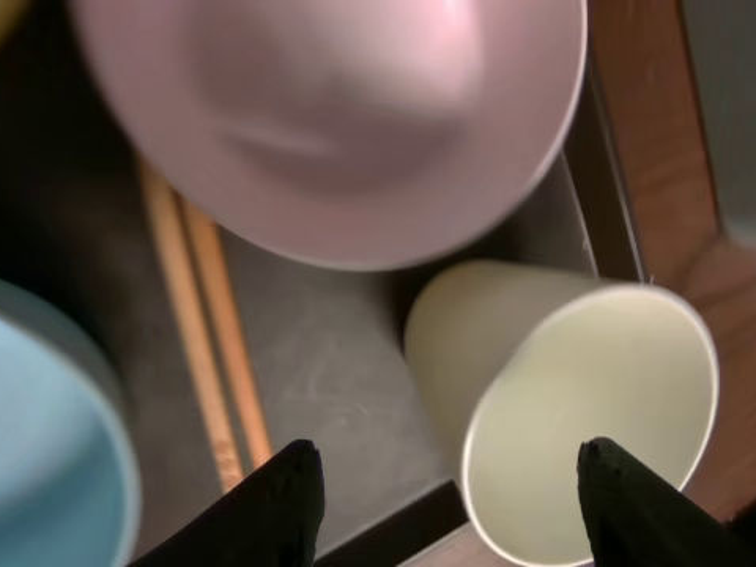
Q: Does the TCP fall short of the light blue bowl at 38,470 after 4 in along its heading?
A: No
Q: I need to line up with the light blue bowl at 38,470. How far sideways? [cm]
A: 12.7 cm to the left, more or less.
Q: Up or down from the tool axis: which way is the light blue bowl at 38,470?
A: Move the gripper down.
